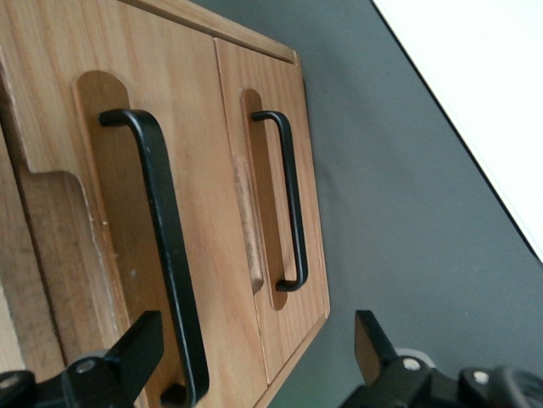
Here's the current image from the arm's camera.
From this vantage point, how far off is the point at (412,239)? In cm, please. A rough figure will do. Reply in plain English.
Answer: In this image, the depth of the point at (412,239) is roughly 38 cm.
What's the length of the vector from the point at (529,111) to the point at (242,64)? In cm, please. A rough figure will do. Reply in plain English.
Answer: A string stretched from the point at (529,111) to the point at (242,64) would measure 27 cm.
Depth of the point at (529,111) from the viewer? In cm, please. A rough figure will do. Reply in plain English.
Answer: The point at (529,111) sits 30 cm from the camera.
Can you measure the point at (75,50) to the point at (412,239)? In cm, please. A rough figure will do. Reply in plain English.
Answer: A string stretched from the point at (75,50) to the point at (412,239) would measure 36 cm.
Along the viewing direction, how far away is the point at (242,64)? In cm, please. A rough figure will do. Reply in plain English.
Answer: In camera coordinates, the point at (242,64) has a depth of 29 cm.
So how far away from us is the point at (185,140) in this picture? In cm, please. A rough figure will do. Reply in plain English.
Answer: The distance from the camera to the point at (185,140) comes out to 23 cm.
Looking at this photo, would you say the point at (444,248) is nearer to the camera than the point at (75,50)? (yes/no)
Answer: no
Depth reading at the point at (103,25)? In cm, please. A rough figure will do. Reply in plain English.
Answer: Relative to the camera, the point at (103,25) sits at a depth of 17 cm.
